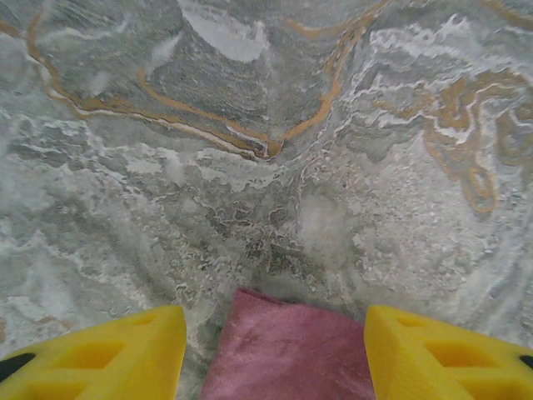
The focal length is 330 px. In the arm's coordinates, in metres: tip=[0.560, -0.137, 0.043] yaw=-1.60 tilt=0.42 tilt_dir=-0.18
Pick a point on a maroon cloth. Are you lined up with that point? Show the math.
Maroon cloth: pixel (281, 350)
Where the gripper would land: (273, 312)
Gap right in the image ≈ 0.003 m
Gap up in the image ≈ -0.017 m
Image right, in the arm's axes = (cos(yaw), sin(yaw)) = (cos(-1.60), sin(-1.60)) = (-0.029, -1.000)
Image up, in the arm's axes = (-sin(yaw), cos(yaw)) = (1.000, -0.029)
Move = gap right × image right + gap up × image up = 0.003 × (-0.029, -1.000) + (-0.017) × (1.000, -0.029) = (-0.017, -0.003) m
Goal = tip + move = (0.560, -0.137) + (-0.017, -0.003) = (0.543, -0.140) m
Length of the move = √((-0.017)² + (-0.003)²) = 0.017 m
Lined up (within 0.02 m)? 0.017 < 0.02, so yes
